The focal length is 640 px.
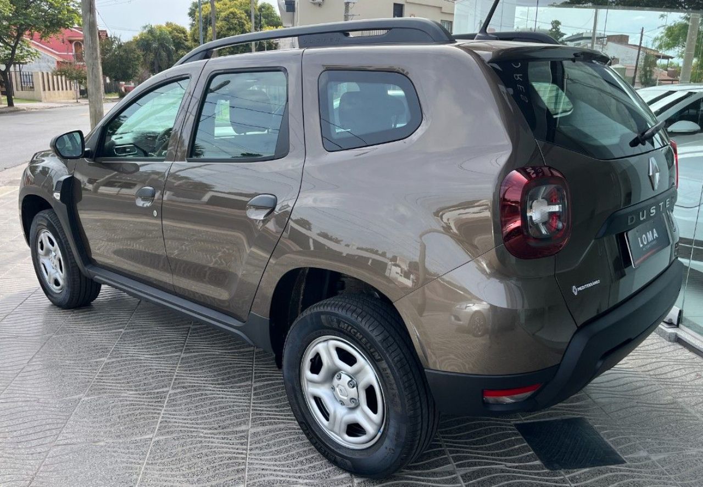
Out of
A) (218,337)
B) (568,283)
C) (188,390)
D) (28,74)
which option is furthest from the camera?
(28,74)

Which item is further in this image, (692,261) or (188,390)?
(692,261)

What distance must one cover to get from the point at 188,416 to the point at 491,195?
2.00 meters

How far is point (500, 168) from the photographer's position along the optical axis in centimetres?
216

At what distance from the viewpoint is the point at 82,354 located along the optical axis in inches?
157

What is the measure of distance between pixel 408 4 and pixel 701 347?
143 feet

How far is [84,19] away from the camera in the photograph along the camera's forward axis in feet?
35.0

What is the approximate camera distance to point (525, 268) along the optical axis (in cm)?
217

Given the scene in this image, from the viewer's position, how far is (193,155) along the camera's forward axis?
11.0 ft

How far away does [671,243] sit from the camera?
2920mm

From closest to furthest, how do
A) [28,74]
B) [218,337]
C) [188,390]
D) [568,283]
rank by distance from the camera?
[568,283] < [188,390] < [218,337] < [28,74]

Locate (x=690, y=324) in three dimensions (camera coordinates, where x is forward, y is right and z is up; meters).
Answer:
(4.27, 2.28, -0.55)

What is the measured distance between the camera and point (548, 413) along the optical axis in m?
3.31

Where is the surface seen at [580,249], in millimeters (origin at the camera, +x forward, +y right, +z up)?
(2283, 821, -22)

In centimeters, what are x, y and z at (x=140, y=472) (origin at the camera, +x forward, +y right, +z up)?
(277, -92, -100)

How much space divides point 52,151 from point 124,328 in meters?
1.36

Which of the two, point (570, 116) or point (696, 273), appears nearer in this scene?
point (570, 116)

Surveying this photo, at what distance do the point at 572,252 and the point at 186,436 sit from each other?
198 cm

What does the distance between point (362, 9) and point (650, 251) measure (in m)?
44.6

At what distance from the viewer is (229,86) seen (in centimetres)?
328

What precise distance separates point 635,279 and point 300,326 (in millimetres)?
1395

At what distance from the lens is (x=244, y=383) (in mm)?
3605
